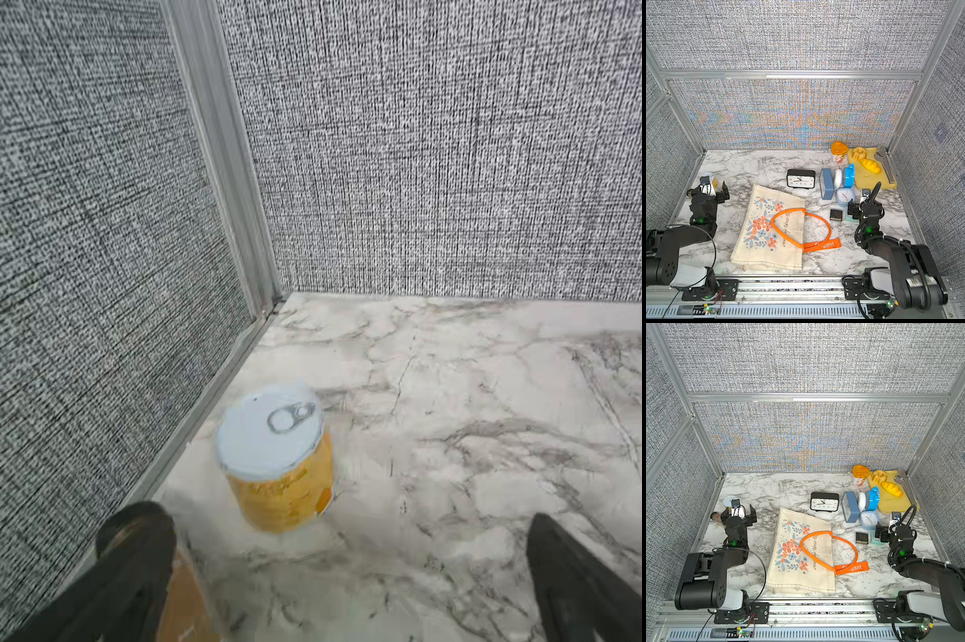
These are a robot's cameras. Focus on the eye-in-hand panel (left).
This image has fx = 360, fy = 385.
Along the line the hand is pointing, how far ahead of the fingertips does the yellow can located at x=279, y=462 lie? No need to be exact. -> About 10 centimeters.
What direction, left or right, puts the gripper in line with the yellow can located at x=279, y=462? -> Left, no doubt.
